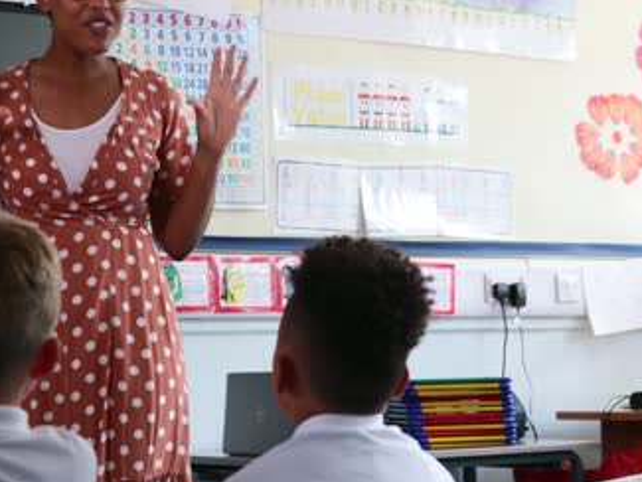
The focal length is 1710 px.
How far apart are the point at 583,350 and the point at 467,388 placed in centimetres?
99

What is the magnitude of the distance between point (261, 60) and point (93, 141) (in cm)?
204

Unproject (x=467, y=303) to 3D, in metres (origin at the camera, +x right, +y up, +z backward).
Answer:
(0.43, -0.18, -5.07)

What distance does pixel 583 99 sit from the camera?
5.38 meters

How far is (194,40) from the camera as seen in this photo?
4639mm

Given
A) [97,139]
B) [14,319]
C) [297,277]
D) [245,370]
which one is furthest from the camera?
[245,370]

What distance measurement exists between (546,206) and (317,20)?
98 cm

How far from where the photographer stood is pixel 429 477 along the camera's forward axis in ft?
6.48

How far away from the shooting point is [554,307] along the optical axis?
17.2 ft

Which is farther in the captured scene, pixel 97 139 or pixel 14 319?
pixel 97 139

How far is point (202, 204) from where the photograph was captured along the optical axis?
9.26ft

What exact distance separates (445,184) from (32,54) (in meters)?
1.40

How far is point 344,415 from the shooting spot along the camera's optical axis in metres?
2.01

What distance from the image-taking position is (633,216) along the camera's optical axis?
546 centimetres

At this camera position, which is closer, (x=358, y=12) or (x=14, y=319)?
(x=14, y=319)

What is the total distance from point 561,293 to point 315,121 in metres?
1.00

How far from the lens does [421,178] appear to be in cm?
503

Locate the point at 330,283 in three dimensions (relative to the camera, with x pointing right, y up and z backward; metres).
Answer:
(0.01, -0.05, -2.08)

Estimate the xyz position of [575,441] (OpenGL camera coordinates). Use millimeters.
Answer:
(764, -601, -5125)

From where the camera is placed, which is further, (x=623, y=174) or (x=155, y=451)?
(x=623, y=174)

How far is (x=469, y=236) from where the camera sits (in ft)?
16.8

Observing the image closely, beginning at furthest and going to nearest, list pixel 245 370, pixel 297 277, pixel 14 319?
pixel 245 370, pixel 297 277, pixel 14 319

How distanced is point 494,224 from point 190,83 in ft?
3.59
